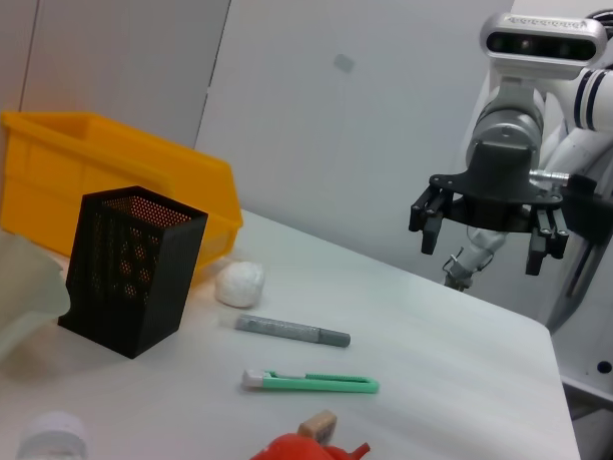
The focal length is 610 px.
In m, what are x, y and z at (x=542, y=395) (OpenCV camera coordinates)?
(0.243, 0.170, 0.637)

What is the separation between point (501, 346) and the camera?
737 millimetres

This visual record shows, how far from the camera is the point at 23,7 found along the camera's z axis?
55.7cm

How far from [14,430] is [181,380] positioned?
12.8 cm

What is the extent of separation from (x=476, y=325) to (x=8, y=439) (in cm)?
58.0

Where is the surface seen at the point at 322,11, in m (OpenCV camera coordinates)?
(0.023, -0.324, 0.912)

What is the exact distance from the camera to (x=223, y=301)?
61.6 cm

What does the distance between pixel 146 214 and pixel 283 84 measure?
0.495 m

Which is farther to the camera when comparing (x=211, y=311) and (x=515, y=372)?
(x=515, y=372)

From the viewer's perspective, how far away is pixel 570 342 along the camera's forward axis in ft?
6.834

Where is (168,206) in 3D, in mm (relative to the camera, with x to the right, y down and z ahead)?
(-115, -19, 510)

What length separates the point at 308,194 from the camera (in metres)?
0.980

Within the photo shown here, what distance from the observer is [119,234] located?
449 millimetres

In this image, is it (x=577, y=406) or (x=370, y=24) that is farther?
(x=577, y=406)

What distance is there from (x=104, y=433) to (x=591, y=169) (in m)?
2.028

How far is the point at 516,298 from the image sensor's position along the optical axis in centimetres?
255.9

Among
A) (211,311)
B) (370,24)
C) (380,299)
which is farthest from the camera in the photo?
(370,24)

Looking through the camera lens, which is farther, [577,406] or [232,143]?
[577,406]

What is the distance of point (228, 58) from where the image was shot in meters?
0.960

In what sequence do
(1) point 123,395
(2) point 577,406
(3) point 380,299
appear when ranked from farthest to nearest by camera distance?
(2) point 577,406 → (3) point 380,299 → (1) point 123,395

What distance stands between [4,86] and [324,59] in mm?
487

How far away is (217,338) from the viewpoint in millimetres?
541

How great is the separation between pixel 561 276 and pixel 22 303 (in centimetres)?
206.6
